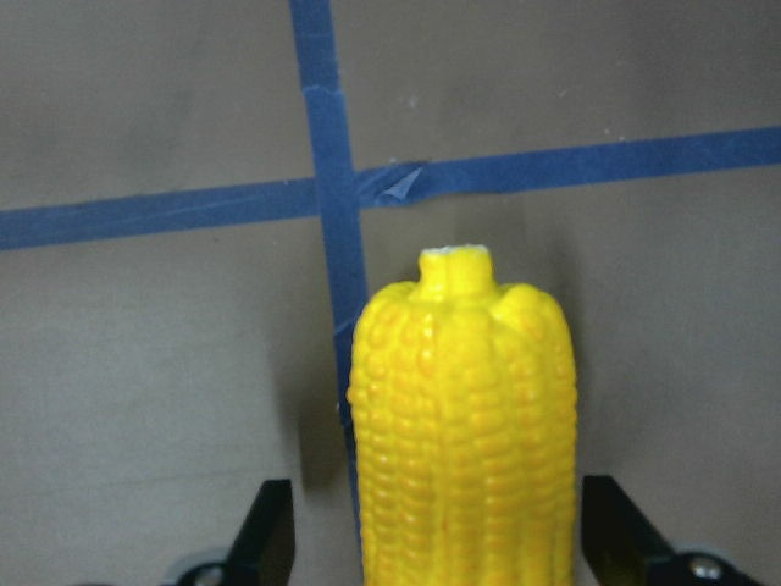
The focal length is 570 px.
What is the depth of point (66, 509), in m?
0.16
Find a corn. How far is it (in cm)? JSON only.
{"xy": [461, 391], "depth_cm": 11.2}
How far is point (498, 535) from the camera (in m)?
0.12
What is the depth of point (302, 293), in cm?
15.0
